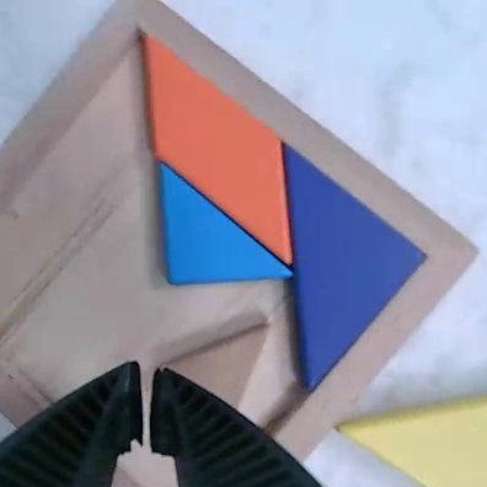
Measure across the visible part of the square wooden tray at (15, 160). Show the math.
Actual span ≈ 12.6 cm
Edge pixels: (5, 142), (347, 417)
Span in pixels = √((347 - 5)² + (417 - 142)²) = 439 px
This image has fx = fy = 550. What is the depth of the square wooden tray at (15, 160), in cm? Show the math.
Depth = focal length · actual span / span in pixels = 550 · 12.6 / 439 = 15.8 cm
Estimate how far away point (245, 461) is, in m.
0.096
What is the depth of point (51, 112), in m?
0.162
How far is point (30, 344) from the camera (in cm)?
16.5
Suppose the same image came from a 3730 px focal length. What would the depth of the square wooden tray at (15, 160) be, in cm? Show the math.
Depth = focal length · actual span / span in pixels = 3730 · 12.6 / 439 = 107.1 cm
